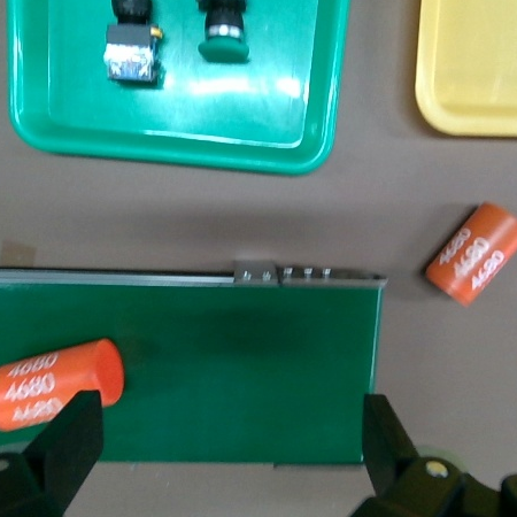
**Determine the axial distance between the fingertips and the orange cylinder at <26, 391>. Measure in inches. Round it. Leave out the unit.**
5

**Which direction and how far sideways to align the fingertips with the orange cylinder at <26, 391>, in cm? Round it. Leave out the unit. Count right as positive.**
-15

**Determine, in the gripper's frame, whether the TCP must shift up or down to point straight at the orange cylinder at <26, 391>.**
down

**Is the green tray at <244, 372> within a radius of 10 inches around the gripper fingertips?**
Yes

